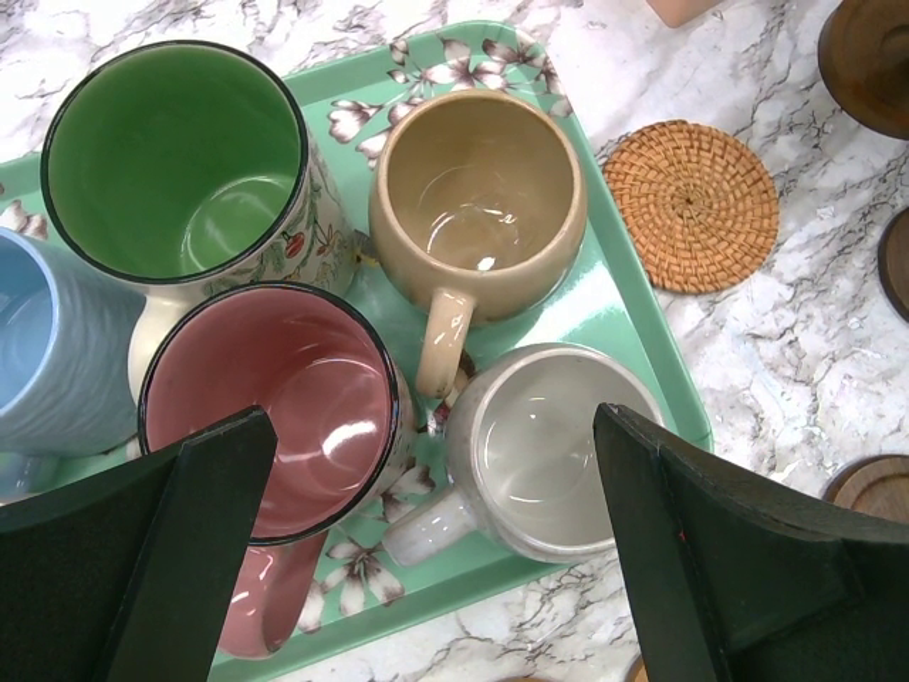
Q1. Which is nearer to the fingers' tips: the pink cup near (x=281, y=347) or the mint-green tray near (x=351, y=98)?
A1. The pink cup sits closer.

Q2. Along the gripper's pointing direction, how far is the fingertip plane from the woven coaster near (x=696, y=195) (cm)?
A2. Looks like 19.4 centimeters.

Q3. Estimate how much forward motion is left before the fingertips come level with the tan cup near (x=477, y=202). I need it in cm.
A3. 17.4 centimeters from the fingertips.

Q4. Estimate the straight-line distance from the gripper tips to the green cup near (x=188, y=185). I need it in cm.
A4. 21.3 centimeters away.

